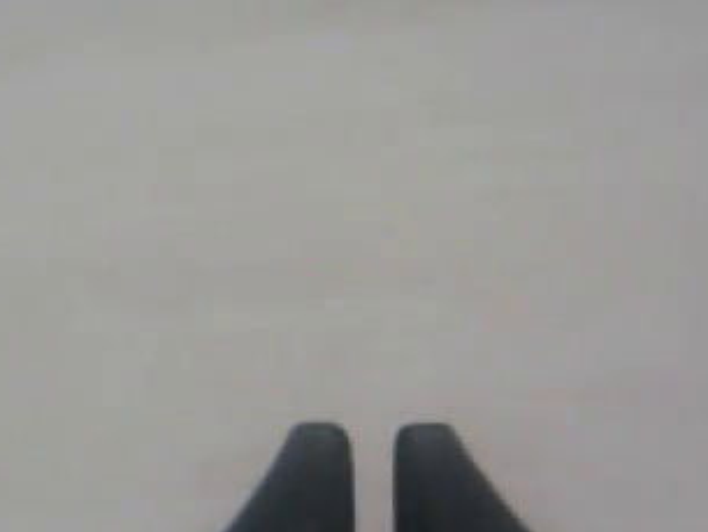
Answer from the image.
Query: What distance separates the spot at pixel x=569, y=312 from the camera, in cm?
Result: 39.0 centimetres
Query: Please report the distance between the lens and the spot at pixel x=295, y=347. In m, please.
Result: 0.400 metres
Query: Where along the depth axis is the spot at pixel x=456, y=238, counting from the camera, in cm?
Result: 43.5 centimetres
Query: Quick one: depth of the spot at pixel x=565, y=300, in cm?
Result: 39.6 centimetres
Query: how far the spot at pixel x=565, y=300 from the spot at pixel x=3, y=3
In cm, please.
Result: 44.9 centimetres
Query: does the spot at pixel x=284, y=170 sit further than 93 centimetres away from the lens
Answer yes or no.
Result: No
